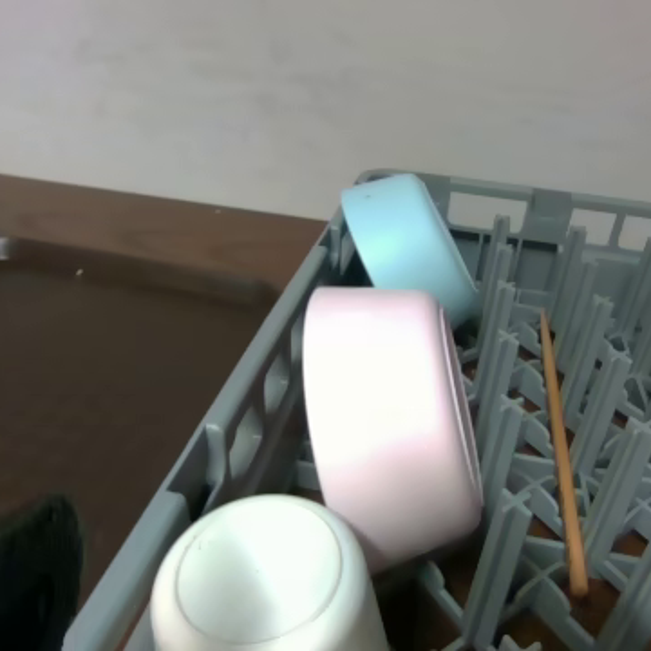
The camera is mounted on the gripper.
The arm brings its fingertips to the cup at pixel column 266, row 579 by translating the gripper two centimetres to the left, five centimetres down and four centimetres forward.
